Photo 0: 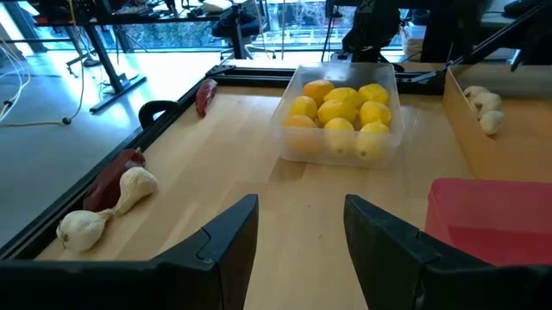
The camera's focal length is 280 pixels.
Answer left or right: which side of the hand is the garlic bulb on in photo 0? left
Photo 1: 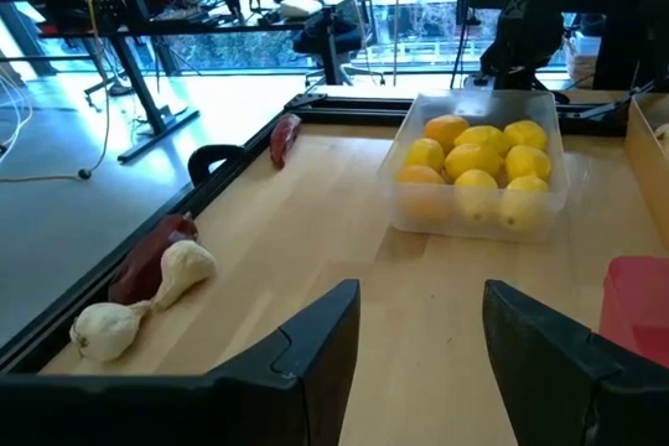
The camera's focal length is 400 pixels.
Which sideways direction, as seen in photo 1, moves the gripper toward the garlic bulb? left
